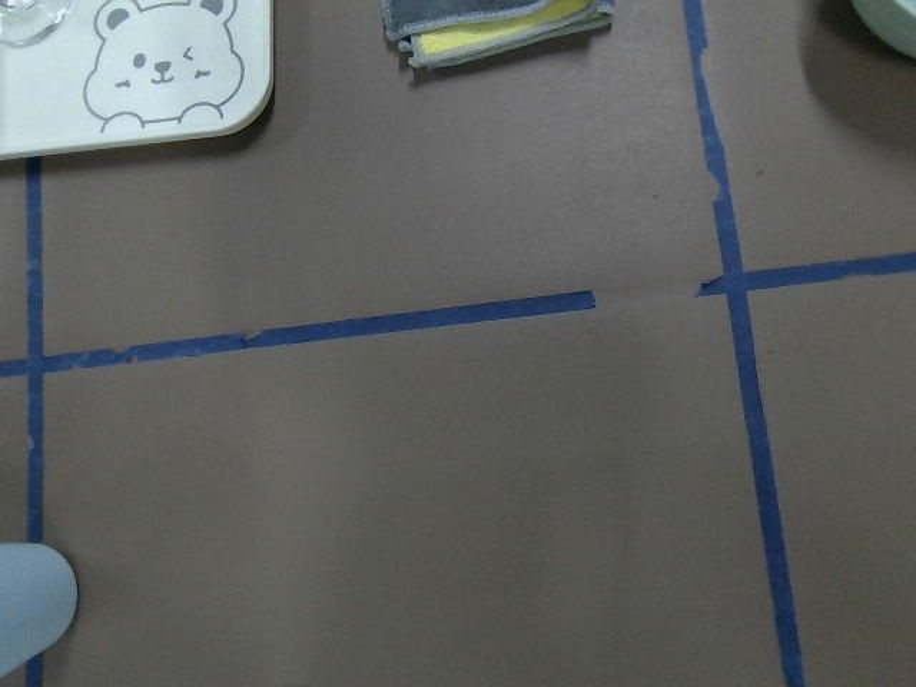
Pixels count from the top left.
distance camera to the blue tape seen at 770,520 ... 0.325 m
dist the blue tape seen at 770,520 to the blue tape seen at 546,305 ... 0.154 m
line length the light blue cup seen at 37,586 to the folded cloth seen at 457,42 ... 0.360 m
